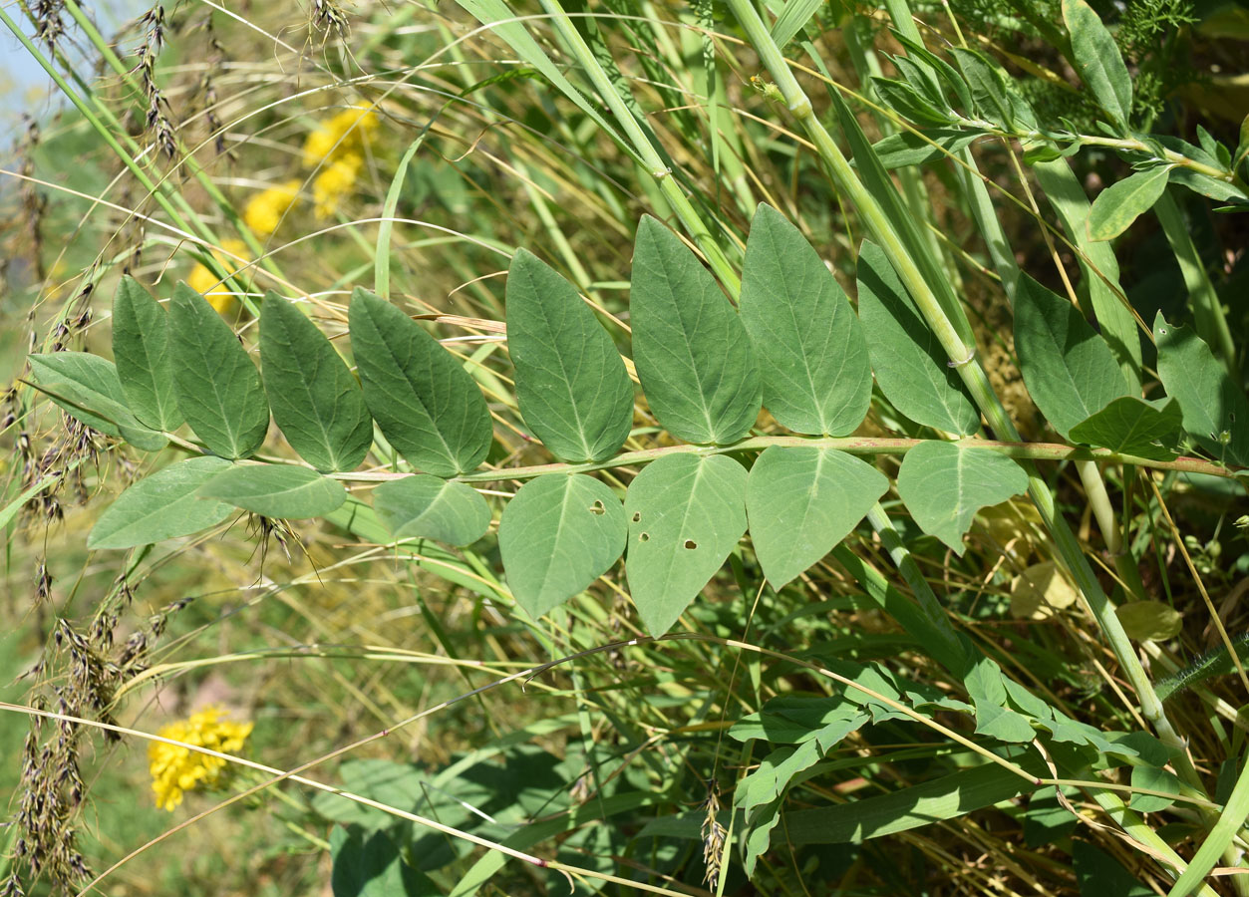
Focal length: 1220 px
How much length does the yellow wildflower at (188, 760) have?
Roughly 3.6 centimeters.
